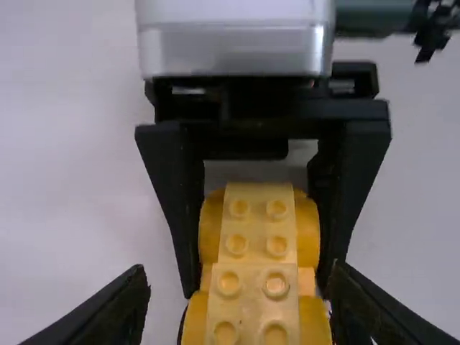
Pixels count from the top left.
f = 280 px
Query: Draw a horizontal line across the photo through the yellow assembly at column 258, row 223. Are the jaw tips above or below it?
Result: below
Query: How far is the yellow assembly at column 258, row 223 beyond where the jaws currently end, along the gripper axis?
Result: about 30 mm
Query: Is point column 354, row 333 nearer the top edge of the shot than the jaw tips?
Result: no
